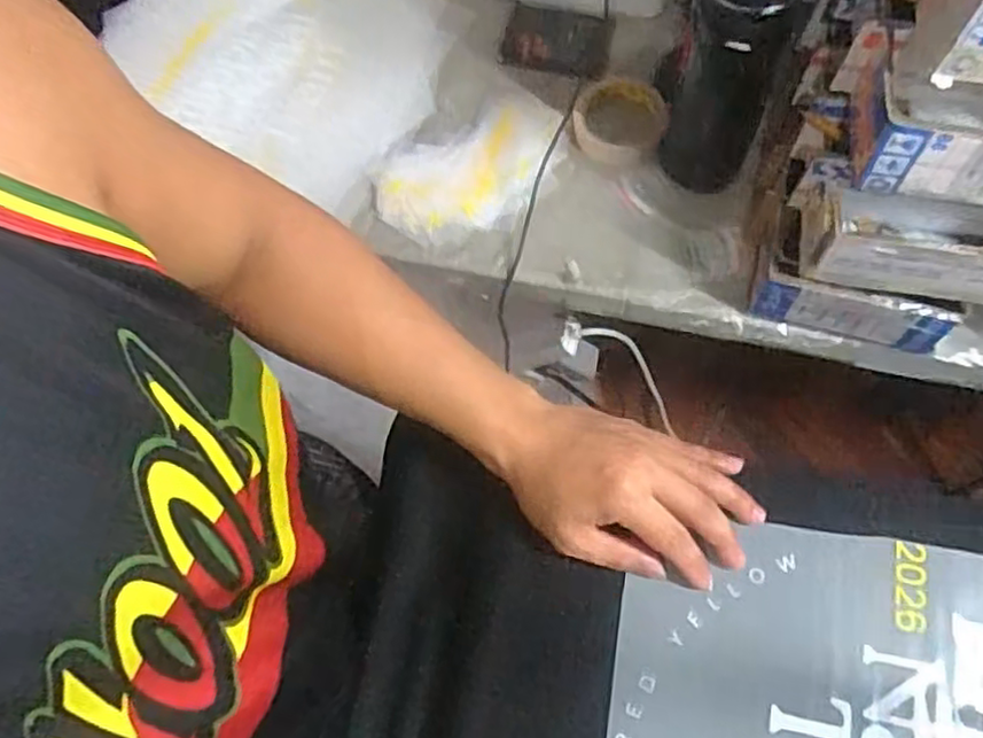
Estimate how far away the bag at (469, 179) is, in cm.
75.8
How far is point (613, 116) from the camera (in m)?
0.756
